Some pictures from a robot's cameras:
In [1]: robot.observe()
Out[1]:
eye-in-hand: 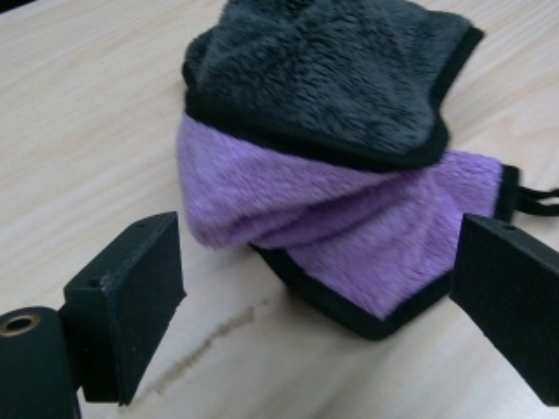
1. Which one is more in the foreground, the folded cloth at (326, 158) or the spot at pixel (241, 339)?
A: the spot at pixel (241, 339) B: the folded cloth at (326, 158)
B
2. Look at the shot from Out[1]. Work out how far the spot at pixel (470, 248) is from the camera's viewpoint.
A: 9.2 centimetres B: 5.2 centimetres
A
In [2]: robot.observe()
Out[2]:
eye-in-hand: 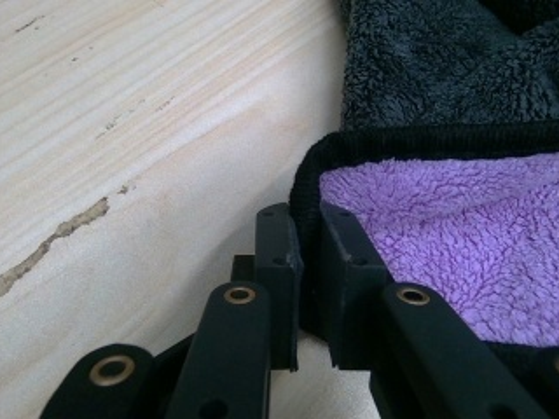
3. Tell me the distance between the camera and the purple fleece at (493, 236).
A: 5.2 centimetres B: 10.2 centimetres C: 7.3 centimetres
B
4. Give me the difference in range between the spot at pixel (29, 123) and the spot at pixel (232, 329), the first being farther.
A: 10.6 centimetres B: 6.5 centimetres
B
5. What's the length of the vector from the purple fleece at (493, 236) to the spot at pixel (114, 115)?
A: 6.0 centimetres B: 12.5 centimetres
B
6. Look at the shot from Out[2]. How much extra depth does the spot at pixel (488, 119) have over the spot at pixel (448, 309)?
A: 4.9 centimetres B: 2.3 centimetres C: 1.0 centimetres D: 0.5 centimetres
A
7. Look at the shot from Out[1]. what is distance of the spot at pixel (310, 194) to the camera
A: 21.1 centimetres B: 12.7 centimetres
B
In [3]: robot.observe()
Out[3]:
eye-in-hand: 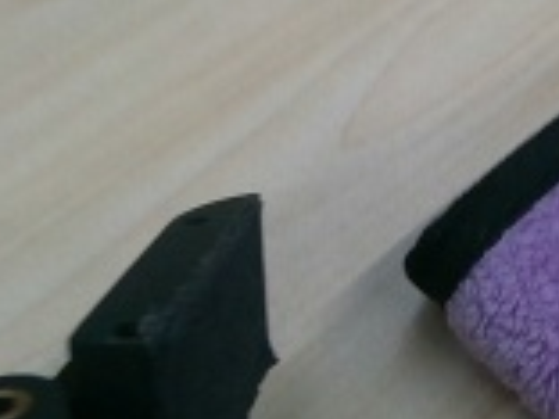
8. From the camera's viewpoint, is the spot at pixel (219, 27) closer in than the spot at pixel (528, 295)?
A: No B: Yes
A
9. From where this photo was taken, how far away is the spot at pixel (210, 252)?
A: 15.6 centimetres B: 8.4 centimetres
B
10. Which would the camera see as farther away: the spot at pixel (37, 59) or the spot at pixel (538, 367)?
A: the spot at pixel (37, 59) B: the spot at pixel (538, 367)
A
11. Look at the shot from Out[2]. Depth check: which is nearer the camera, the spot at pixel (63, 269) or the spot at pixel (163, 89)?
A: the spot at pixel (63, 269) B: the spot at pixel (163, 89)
A
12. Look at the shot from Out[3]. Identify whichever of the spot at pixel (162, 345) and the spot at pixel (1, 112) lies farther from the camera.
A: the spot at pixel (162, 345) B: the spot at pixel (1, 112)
B
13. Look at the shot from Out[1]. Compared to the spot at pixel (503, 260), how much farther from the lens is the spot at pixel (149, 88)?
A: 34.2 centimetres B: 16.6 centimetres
B
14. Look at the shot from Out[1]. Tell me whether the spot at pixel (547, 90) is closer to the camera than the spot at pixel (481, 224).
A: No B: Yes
A
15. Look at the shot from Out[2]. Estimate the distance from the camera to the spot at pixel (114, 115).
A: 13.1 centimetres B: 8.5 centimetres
A
